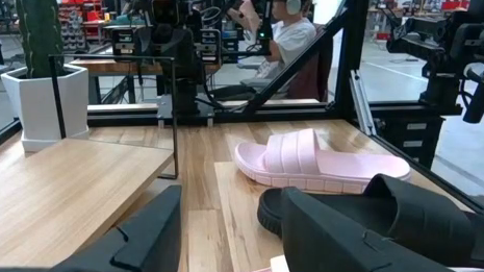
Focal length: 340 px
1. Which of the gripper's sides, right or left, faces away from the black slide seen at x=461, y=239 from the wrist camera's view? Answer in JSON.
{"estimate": "left"}
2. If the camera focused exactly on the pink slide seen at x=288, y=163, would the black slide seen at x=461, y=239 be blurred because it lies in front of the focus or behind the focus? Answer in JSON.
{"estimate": "in front of the focus"}
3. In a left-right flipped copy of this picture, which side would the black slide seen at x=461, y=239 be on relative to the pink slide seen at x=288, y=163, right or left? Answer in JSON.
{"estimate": "left"}
